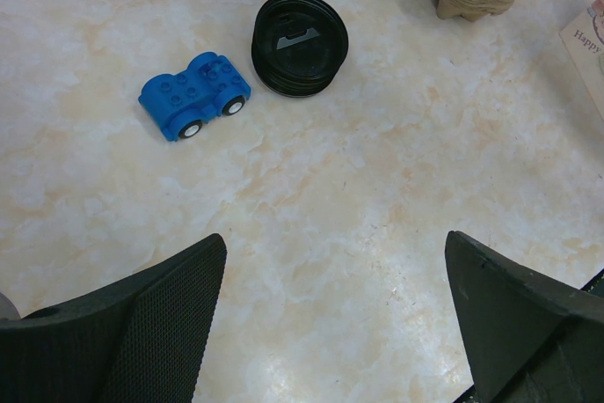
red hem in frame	no
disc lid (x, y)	[299, 43]
